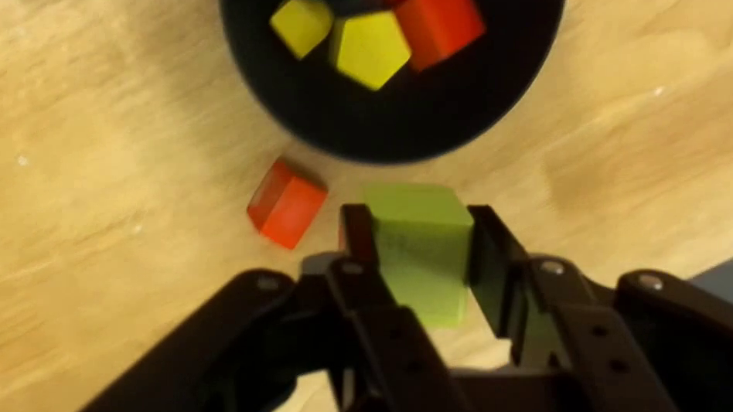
Q1. Imagine looking back at the camera from the far side of the scene. Would the red block located at 440,21 be on your left or right compared to the lime-yellow cube located at 302,18?
A1. left

Q2. Which word wrongly describes where the red block located at 440,21 is relative to the lime-yellow cube located at 302,18, left or right?
A2. left

